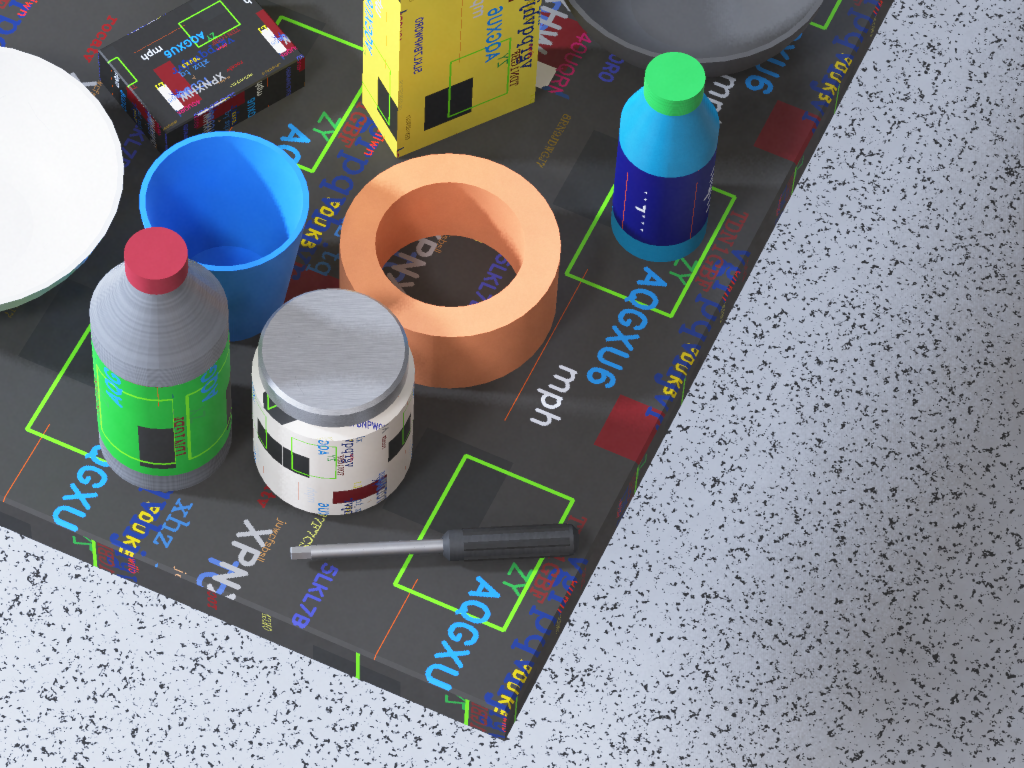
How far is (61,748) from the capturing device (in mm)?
3023

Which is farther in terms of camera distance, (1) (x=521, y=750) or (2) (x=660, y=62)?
(1) (x=521, y=750)

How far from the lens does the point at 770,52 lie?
2.381 meters

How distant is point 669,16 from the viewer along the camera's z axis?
2.443m

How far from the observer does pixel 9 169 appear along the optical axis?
7.788 feet

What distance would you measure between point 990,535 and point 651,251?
32.99 inches

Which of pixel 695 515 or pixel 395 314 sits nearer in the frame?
pixel 395 314

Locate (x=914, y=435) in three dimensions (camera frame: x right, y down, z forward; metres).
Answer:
(0.279, 0.036, 3.176)

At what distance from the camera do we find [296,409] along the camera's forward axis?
86.58 inches

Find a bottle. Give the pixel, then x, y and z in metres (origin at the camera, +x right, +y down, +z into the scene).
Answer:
(161,365), at (-0.167, -0.009, 2.183)

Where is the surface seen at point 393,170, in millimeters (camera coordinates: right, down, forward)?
(-60, -109, 2330)

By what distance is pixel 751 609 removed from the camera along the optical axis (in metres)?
3.098

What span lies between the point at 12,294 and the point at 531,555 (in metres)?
0.301

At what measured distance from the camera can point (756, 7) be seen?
244.7 centimetres

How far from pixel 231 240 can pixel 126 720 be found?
75.4 centimetres

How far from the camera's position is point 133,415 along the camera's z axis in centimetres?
222.4

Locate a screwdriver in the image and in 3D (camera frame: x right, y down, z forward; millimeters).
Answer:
(464, 544), at (-23, 79, 2252)

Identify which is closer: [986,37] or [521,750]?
[521,750]

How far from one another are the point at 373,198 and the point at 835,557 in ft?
2.883
